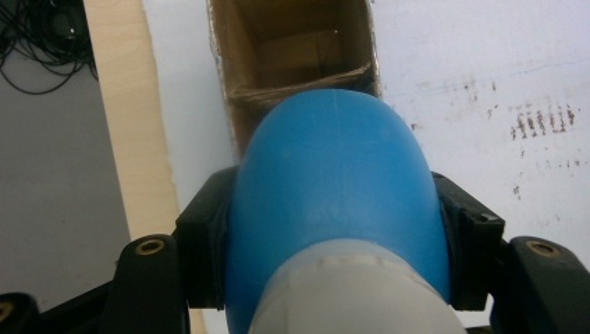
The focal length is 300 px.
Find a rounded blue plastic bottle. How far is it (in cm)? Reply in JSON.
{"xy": [334, 183], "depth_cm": 7.4}
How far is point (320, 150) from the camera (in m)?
0.08
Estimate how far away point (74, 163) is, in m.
1.13
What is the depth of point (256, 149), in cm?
8.7
